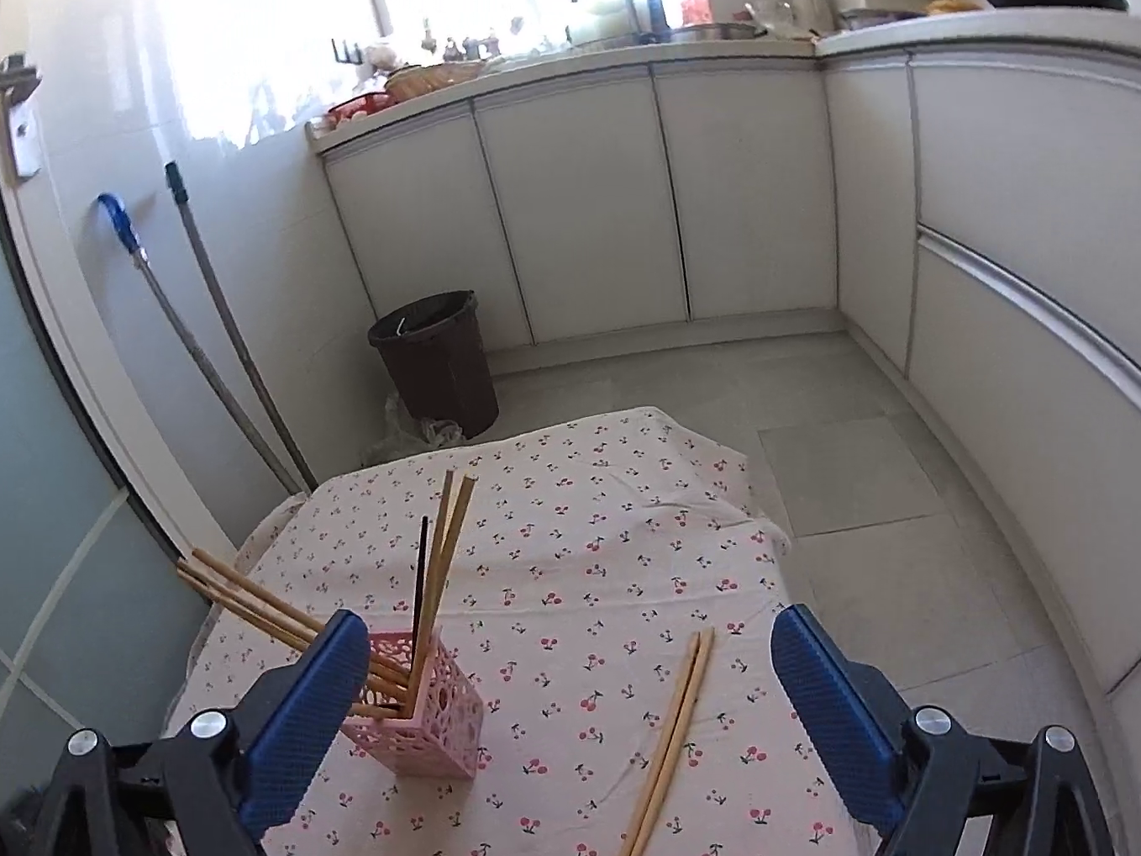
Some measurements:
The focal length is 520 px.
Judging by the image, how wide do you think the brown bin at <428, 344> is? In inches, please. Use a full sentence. From the image, the width of the brown bin at <428, 344> is estimated at 8.6in.
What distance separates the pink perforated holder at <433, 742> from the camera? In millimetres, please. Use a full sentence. From the viewpoint of this photo, the pink perforated holder at <433, 742> is 287mm away.
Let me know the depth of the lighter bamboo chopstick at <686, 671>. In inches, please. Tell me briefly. The lighter bamboo chopstick at <686, 671> sits 14.1in from the camera.
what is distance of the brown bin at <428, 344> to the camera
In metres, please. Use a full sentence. The distance between the lens and the brown bin at <428, 344> is 1.020m.
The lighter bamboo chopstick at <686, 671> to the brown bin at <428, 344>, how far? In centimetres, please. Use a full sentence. A string stretched from the lighter bamboo chopstick at <686, 671> to the brown bin at <428, 344> would measure 86.7cm.
